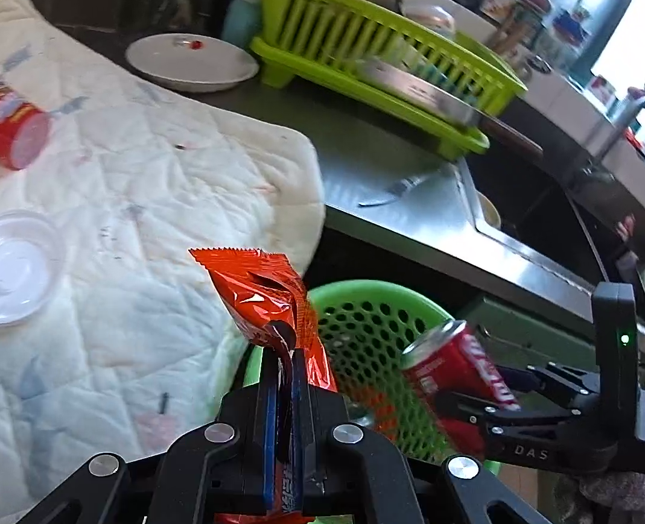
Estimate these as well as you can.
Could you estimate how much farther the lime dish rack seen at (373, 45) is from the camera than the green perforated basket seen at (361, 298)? roughly 5.8 cm
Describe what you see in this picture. Your black gripper holds a shiny red-orange packet near a green basket, with another gripper holding a red can on the right, beside a quilted white cloth and a kitchen counter with a dish rack and sink.
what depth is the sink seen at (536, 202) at roughly 87.8 cm
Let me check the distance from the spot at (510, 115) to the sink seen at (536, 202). roughly 25.3 cm
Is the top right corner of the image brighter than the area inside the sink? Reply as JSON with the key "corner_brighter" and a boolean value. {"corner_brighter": true}
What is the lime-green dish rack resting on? The dish rack is resting on the metal counter next to the sink.
